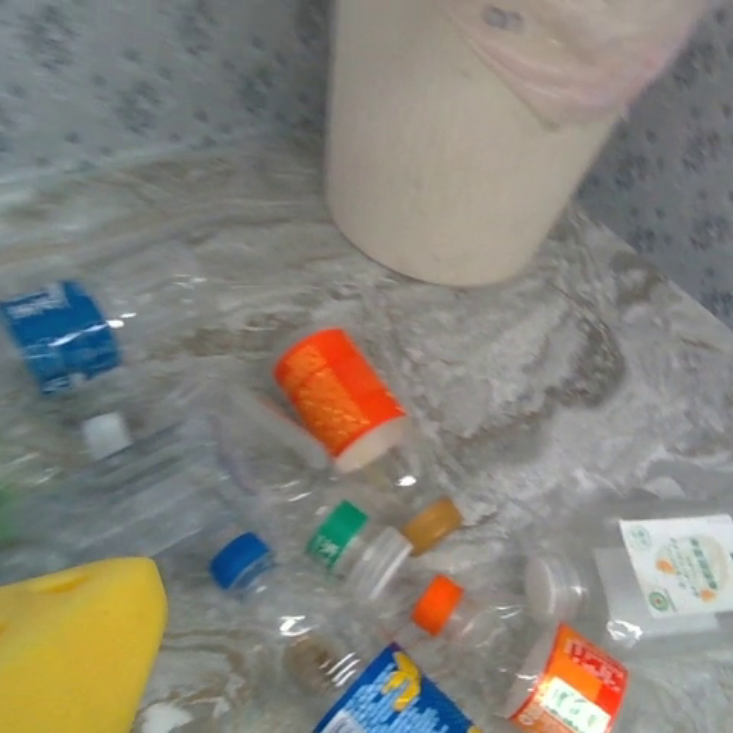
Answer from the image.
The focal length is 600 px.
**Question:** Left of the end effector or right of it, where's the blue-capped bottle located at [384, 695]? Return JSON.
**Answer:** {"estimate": "left"}

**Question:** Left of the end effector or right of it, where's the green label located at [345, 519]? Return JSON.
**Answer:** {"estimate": "left"}

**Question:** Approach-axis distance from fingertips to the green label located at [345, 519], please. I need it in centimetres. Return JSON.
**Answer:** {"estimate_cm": 19.2}

